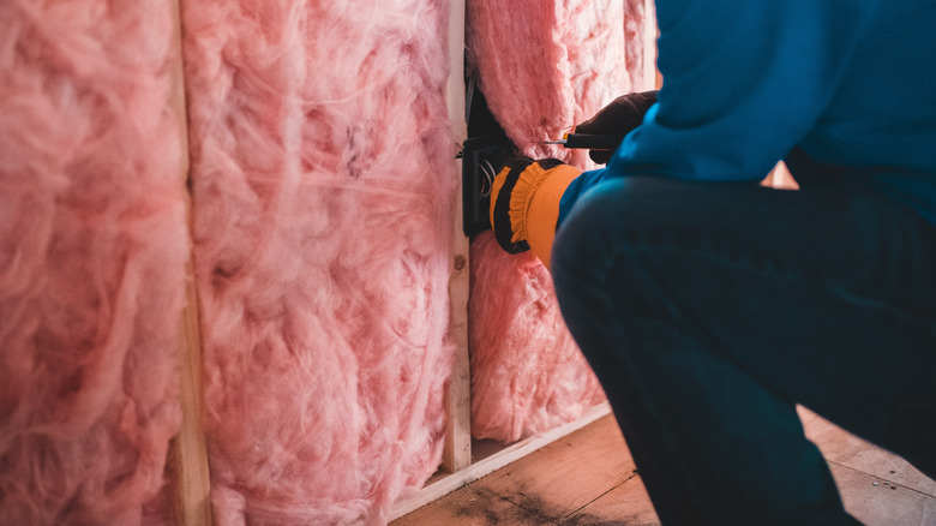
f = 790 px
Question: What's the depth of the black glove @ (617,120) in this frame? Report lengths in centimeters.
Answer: about 130.8 centimeters

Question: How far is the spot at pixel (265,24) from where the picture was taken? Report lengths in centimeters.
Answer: about 109.1 centimeters

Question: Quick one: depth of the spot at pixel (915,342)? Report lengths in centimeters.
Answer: about 81.8 centimeters

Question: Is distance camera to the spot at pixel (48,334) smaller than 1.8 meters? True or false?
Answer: true

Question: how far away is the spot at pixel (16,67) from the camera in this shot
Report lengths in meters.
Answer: about 0.932 meters

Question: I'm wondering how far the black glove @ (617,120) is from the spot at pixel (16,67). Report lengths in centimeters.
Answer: about 86.4 centimeters

